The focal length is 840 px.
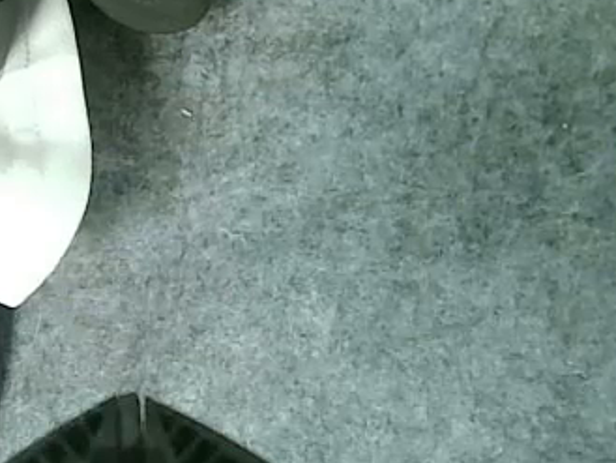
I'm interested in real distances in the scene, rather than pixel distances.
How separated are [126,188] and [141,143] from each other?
14 mm

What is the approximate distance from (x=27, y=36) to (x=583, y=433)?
180 mm

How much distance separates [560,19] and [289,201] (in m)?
0.085

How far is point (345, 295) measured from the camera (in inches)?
9.41

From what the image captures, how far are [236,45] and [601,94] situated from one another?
9.8 centimetres

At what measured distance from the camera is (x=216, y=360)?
0.791 ft

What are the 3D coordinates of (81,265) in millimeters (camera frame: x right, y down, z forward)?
(-66, 10, 243)

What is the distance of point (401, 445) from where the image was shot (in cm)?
23.8

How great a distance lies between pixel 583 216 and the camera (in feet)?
0.781

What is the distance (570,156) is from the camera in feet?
0.780

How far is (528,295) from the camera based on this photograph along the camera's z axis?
0.238 m

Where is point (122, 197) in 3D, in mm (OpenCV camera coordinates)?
(-54, -10, 242)

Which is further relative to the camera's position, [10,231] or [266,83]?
[266,83]

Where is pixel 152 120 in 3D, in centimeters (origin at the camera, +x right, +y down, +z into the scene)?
(-4.5, -3.2, 24.1)

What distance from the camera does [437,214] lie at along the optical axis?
239 millimetres

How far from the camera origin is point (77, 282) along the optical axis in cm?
24.3

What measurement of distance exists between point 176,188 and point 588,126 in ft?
0.366

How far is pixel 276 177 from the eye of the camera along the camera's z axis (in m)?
0.240

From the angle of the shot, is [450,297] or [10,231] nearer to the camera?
[10,231]

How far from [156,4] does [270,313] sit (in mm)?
90

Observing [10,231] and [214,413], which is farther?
[214,413]
